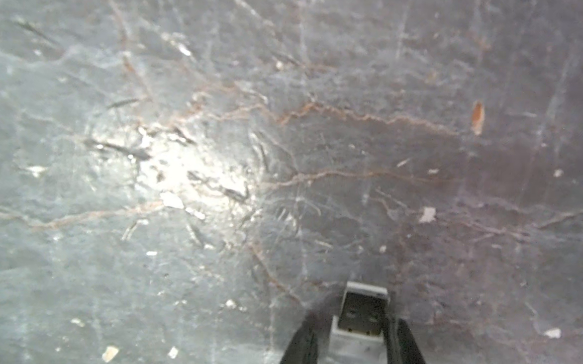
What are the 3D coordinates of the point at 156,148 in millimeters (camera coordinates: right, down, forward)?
(-31, -8, 85)

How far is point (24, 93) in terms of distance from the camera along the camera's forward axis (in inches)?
3.36

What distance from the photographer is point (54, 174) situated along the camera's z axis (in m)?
0.092

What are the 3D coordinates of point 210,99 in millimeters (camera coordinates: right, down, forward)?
(-17, -18, 78)

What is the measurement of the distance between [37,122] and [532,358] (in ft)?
0.471

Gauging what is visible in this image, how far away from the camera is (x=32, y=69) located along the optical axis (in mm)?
83

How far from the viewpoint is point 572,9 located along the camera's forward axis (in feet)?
0.192

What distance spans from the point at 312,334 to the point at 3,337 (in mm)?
92

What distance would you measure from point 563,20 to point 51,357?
0.160 meters

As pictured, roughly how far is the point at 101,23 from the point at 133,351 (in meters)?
0.085

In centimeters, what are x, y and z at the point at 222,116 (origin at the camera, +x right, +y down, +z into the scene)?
(-1.5, -1.4, 7.9)

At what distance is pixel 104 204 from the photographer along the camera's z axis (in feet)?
0.306

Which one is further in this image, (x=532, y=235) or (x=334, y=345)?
(x=334, y=345)

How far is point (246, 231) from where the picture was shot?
9.0 centimetres

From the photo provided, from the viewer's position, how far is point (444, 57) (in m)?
0.066

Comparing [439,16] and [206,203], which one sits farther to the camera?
[206,203]

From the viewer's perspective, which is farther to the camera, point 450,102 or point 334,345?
point 334,345

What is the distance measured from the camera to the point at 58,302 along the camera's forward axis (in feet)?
0.354

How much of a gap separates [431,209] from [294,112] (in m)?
0.040

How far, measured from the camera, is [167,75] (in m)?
0.078

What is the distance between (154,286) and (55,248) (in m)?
0.027
